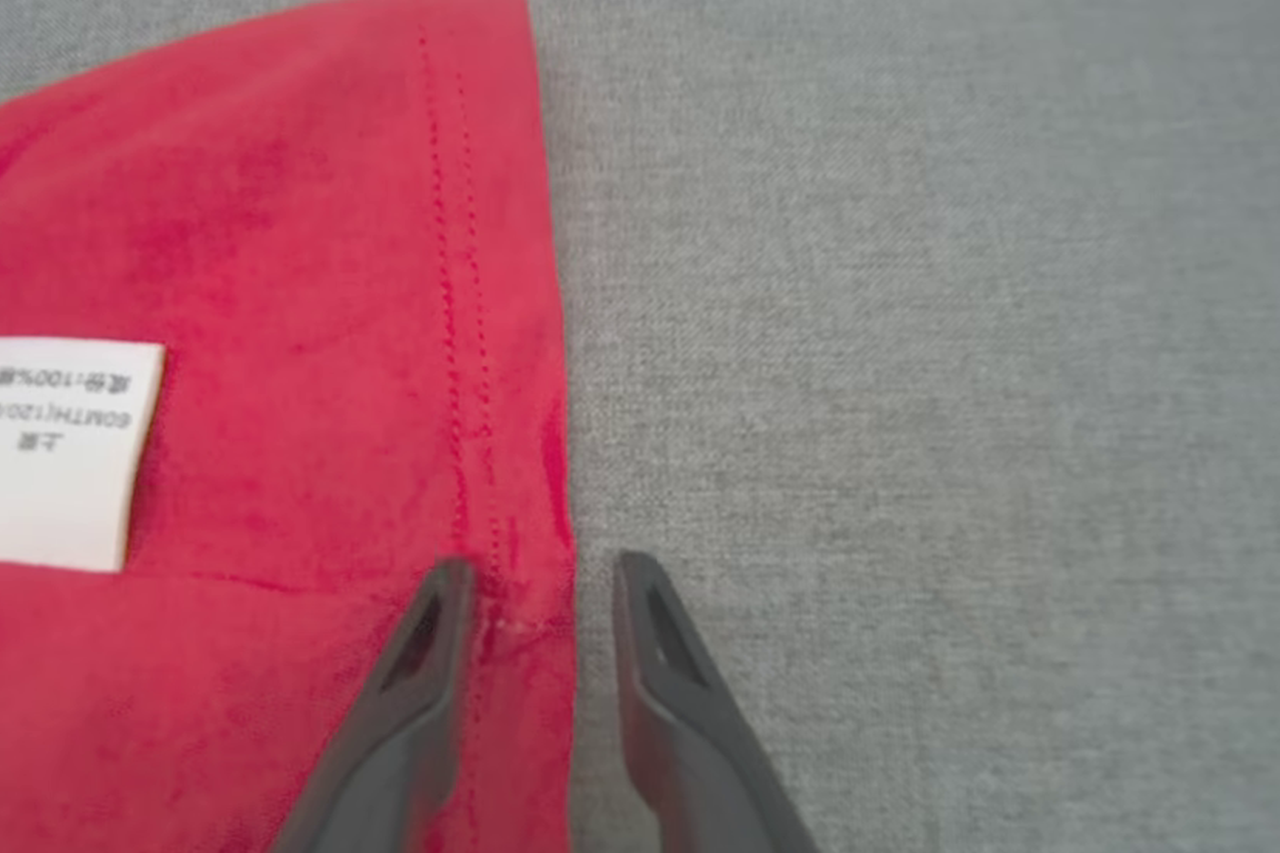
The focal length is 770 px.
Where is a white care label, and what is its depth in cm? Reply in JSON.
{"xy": [37, 453], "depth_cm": 10.2}
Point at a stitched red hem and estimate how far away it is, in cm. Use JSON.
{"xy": [518, 401], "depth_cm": 10.5}
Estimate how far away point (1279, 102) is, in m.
0.127
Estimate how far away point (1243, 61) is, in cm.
13.0
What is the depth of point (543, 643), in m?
0.098
